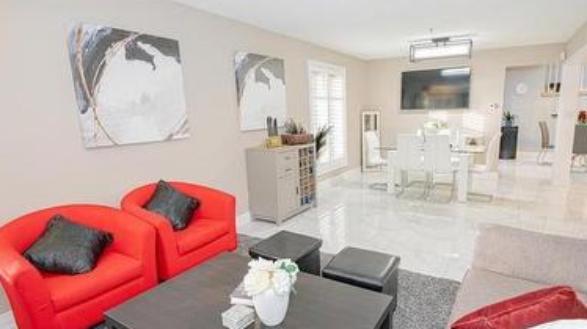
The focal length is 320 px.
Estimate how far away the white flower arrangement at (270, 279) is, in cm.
132.2
